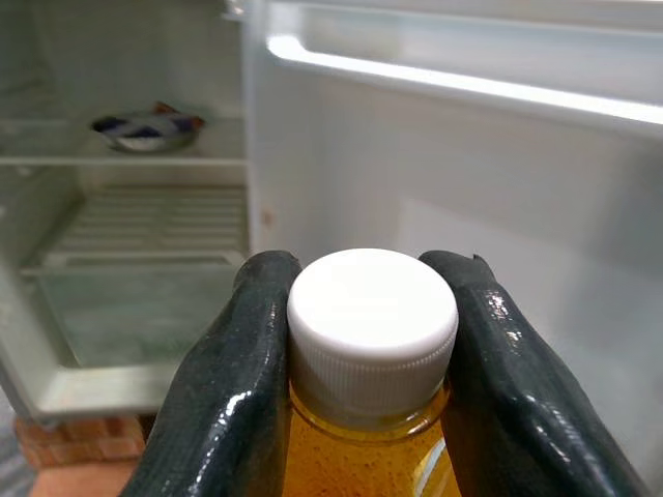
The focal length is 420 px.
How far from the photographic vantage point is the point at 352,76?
28.8 cm

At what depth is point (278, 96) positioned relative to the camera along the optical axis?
34.4 centimetres

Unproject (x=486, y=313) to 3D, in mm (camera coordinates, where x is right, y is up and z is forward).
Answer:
(26, -12, 69)

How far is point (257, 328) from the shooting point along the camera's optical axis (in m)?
0.066

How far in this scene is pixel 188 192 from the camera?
843mm

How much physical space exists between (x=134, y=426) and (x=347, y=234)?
2.025 ft

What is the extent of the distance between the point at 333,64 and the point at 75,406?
0.722 metres

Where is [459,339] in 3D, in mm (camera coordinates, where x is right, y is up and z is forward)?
(22, -16, 70)

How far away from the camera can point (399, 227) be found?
398 millimetres

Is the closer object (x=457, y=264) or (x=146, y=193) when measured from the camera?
(x=457, y=264)

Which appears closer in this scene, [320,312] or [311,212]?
[320,312]

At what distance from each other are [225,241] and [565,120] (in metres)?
0.565

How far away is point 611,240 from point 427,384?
11.28 inches

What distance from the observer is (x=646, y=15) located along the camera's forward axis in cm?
20.9

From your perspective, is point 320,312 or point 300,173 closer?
point 320,312

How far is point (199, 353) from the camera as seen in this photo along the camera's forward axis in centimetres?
6.3

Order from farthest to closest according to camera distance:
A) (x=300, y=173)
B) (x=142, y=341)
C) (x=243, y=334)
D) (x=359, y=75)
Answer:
(x=142, y=341), (x=300, y=173), (x=359, y=75), (x=243, y=334)

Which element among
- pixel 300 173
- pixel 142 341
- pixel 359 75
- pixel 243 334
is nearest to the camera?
pixel 243 334

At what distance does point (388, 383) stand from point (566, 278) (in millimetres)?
309

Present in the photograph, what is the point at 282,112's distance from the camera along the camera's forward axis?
0.353 meters

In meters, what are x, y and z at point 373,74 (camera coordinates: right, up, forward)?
(0.030, 0.111, 0.275)

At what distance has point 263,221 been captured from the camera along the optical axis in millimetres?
403

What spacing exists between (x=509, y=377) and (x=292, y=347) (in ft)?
0.108
